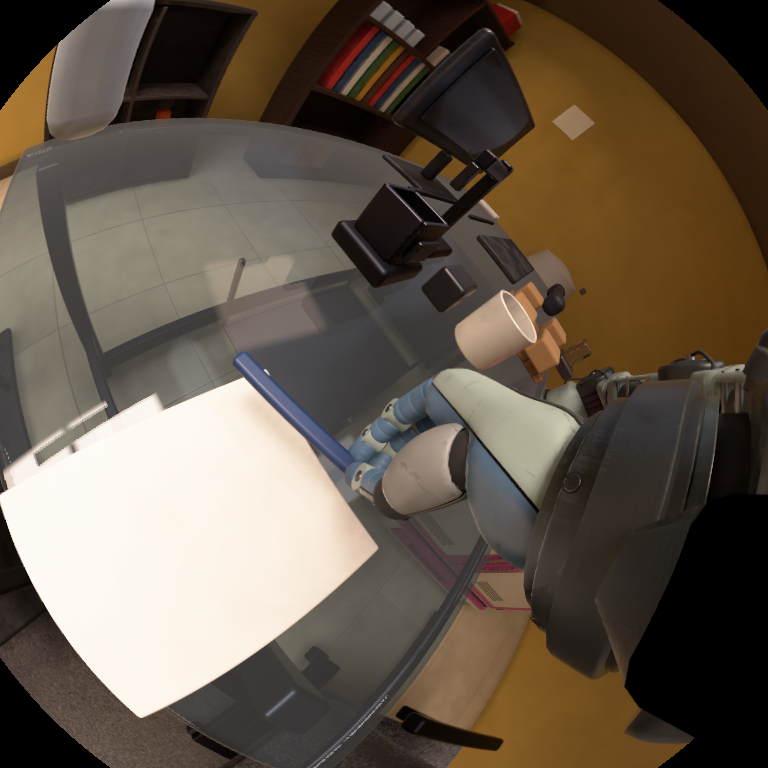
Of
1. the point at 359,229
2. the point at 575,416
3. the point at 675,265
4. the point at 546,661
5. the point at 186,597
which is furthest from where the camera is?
the point at 675,265

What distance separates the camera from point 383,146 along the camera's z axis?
5.899ft

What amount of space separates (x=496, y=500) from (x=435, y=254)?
47.1 cm

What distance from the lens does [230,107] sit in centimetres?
124.5

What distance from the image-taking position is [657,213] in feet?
3.72

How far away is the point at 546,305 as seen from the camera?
0.85 meters

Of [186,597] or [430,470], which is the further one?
[186,597]

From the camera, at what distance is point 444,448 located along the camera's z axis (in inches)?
3.00

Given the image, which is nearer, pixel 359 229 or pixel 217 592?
pixel 217 592

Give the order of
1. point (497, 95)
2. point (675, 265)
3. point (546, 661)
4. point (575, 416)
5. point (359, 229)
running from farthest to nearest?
point (675, 265) > point (546, 661) > point (497, 95) > point (359, 229) > point (575, 416)

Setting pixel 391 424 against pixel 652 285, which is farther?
pixel 652 285

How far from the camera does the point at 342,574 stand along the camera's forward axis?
16.3 cm

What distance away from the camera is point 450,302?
0.979 ft

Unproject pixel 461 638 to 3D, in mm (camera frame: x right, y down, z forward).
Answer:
(364, 1195, 920)

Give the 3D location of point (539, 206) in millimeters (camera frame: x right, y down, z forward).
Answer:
(1239, -1414, 1718)

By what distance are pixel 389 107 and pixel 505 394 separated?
245.5 centimetres

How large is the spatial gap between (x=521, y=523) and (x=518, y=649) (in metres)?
1.99

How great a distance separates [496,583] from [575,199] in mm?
2495

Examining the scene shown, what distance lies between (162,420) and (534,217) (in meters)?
2.53

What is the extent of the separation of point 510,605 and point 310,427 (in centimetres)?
114.0

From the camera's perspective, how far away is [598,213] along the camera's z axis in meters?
1.46

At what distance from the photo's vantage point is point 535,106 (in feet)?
4.10

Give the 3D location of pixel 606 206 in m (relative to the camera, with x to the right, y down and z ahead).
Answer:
(1.695, -1.352, 1.387)
